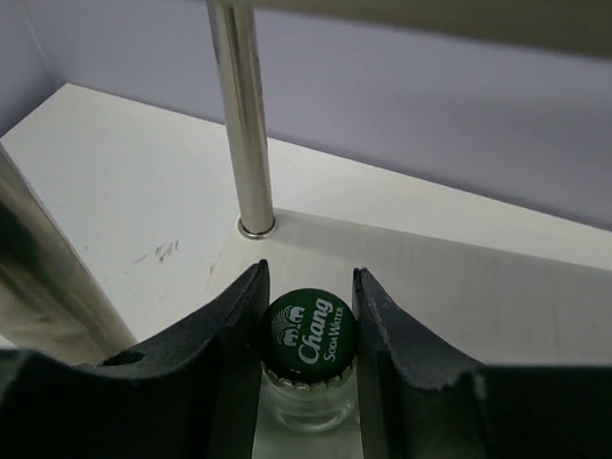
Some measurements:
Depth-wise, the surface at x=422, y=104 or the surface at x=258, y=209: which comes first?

The surface at x=258, y=209

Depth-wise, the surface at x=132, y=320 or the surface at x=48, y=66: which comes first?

The surface at x=132, y=320

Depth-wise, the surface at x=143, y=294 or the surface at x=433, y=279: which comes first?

The surface at x=433, y=279

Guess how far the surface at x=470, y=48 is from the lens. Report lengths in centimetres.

35.2 cm

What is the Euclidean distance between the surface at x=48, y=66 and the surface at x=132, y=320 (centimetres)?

36.5 cm

